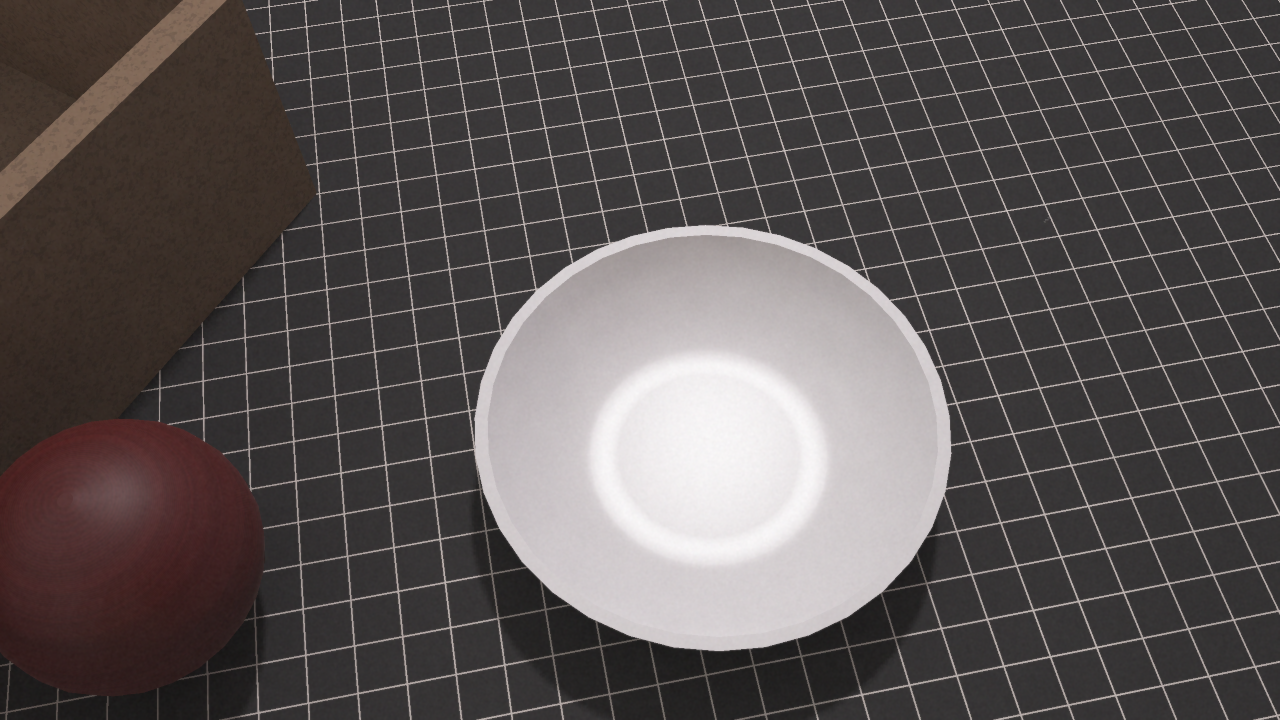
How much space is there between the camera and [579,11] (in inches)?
14.80

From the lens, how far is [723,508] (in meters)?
0.287

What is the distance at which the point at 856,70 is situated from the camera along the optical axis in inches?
14.27

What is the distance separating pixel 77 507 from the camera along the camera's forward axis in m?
0.231

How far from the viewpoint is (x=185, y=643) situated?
0.241m

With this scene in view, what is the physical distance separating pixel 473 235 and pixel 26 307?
0.115m

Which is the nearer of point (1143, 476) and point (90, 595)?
point (90, 595)

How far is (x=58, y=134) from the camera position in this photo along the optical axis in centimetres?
25.5

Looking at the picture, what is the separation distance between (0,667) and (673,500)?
0.518 ft

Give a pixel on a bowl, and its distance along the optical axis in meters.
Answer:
[712, 438], 0.297 meters

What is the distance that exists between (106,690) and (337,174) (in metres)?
0.158

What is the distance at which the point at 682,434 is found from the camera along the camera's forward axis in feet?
0.976

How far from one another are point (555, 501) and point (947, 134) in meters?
0.161

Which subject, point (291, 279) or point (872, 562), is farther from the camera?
point (291, 279)

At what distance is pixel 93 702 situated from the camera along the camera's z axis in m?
0.270

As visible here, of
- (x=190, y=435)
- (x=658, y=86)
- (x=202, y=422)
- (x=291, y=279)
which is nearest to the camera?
(x=190, y=435)

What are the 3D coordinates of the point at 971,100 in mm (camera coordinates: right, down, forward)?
(98, -77, 356)

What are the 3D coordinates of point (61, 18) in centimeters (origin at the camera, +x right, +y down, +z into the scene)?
(-15.2, -9.0, 31.7)
